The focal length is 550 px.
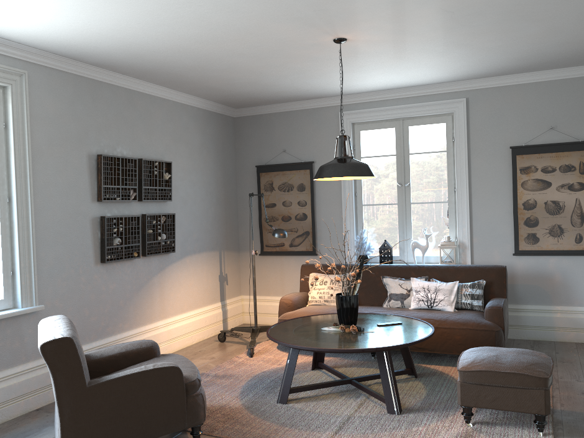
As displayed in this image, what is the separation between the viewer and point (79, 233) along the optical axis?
184 inches

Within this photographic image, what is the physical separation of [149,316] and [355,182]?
2.78 m

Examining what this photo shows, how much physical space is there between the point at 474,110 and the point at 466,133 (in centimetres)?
25

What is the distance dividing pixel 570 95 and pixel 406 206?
6.54 ft

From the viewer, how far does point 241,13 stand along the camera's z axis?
11.9ft

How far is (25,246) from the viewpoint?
416 centimetres

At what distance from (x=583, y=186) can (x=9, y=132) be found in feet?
17.0

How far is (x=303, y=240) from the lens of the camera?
22.0 feet

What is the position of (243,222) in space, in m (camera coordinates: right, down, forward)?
(-0.62, 0.05, 7.08)

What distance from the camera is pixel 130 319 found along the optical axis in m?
5.22

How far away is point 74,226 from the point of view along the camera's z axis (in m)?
4.63

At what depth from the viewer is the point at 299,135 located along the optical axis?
672 cm

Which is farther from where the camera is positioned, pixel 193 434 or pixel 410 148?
pixel 410 148

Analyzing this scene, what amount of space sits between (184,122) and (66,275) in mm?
2276

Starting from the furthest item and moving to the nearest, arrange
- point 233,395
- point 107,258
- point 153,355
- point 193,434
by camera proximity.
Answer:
point 107,258 > point 233,395 > point 153,355 > point 193,434

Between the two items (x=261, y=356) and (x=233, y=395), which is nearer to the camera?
(x=233, y=395)

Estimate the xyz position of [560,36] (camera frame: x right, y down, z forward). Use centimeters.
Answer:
(214, -146, 438)

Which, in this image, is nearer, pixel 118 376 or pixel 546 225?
pixel 118 376

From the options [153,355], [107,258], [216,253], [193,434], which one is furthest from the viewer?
[216,253]

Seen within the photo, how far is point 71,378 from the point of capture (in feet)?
9.87

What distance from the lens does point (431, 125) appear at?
20.0ft

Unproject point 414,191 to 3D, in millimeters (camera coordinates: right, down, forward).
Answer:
(1379, -316, 6212)

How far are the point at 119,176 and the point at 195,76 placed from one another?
1185 mm
